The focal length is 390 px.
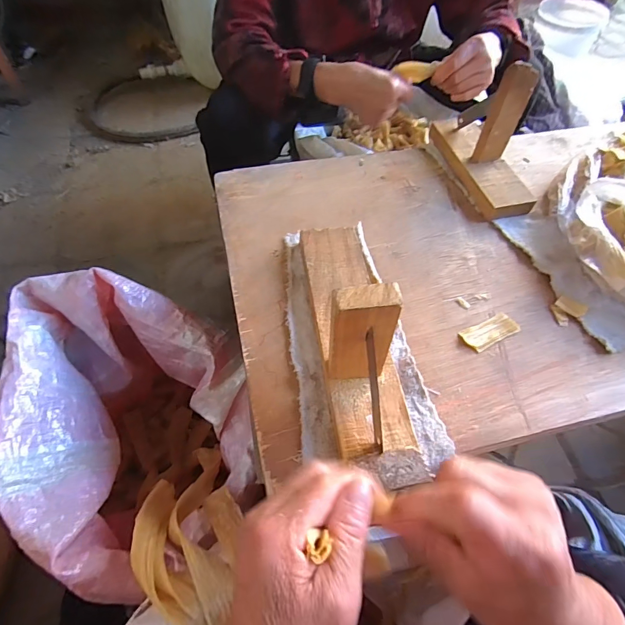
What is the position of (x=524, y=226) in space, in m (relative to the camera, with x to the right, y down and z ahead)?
(0.247, -0.100, 0.458)

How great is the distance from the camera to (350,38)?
68.7cm

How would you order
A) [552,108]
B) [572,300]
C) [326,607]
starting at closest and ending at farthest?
[326,607] < [572,300] < [552,108]

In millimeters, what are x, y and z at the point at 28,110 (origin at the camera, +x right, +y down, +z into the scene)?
(-967, -685, 1335)

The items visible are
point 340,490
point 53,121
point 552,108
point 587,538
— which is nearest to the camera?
point 340,490

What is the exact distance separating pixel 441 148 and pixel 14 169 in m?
1.262

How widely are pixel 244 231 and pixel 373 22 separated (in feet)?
1.616

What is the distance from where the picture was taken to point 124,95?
138.2 centimetres

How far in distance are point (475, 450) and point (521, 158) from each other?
0.419m

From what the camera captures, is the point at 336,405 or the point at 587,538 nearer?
the point at 336,405

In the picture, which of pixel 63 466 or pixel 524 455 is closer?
pixel 63 466

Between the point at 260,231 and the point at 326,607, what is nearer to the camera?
the point at 326,607

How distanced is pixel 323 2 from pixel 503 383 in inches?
25.98

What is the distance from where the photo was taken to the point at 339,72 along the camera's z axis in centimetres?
54.4

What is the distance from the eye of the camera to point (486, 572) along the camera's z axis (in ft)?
0.627

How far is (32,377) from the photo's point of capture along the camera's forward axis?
42.6 centimetres

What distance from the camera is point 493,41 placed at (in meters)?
0.595

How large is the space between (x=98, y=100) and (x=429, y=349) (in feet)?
4.892

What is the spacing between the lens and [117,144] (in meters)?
1.228

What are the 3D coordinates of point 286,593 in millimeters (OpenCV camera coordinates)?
(-12, 127, 178)

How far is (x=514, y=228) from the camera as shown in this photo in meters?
0.456

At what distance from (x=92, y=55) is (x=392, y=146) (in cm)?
183.8

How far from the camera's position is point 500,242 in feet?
1.470
